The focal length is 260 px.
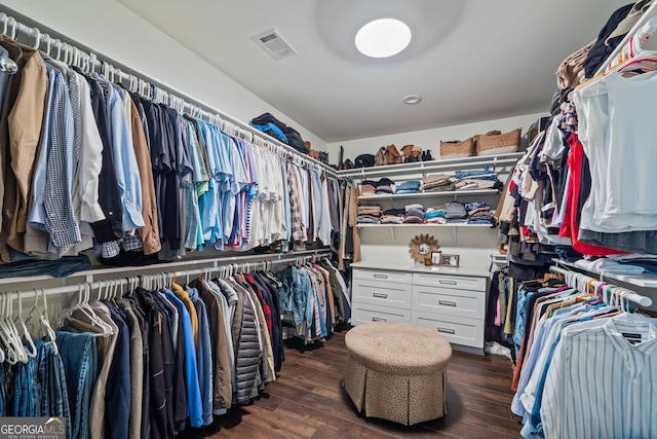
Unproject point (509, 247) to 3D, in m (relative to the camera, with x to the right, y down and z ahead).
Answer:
(1.52, 0.23, 2.21)

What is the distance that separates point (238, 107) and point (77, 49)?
130cm

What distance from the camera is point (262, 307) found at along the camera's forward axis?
6.45 ft

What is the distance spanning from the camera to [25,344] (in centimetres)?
107

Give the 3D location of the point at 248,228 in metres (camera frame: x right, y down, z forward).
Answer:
(-0.58, 0.07, 1.92)

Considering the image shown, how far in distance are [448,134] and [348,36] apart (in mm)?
2075

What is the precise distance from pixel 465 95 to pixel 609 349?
2322mm

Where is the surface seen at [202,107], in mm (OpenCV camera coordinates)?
(-880, -783, 1850)

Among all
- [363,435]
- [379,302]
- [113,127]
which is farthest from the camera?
[379,302]

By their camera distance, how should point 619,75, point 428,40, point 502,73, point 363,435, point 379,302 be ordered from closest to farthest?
1. point 619,75
2. point 363,435
3. point 428,40
4. point 502,73
5. point 379,302

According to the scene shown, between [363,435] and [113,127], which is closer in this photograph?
[113,127]

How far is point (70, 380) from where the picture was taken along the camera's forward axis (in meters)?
1.15

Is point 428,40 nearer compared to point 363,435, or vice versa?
point 363,435

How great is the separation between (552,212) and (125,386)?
2.17m

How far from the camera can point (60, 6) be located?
1379 mm

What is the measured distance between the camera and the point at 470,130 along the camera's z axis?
3.23 m

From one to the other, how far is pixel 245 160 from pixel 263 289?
3.22 ft

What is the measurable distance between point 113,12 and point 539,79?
3.18m

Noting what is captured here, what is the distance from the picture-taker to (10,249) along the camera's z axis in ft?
3.29

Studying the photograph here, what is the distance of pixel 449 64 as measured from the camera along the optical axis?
2107mm

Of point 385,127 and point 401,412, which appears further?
point 385,127

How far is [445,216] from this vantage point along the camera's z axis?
120 inches

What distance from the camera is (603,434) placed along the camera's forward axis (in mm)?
966
